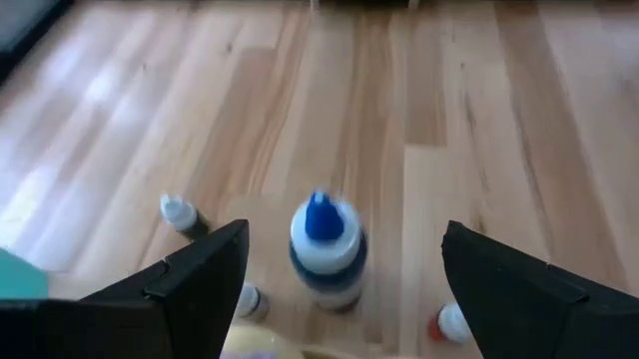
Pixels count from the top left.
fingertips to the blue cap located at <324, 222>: Left: 0.9 cm / up: 0.2 cm / forward: 0.7 cm
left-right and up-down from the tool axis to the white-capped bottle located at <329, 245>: Left: 0.7 cm / down: 0.9 cm
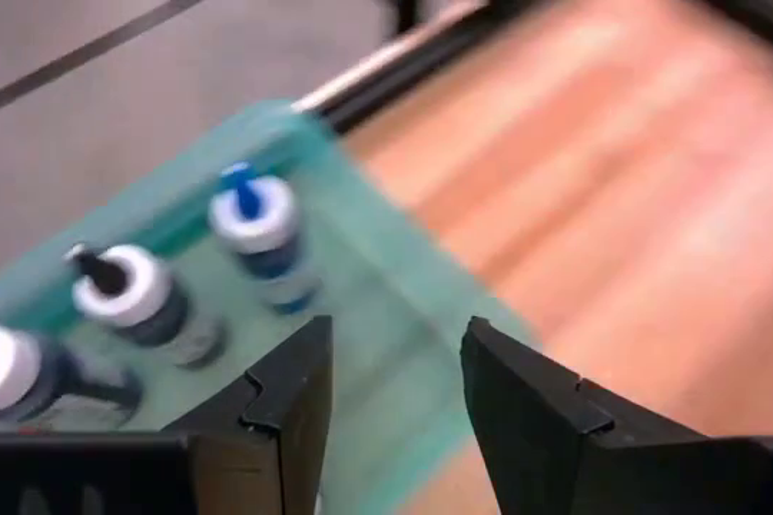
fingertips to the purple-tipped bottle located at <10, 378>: Left: 13.2 cm / down: 3.7 cm / forward: 3.9 cm
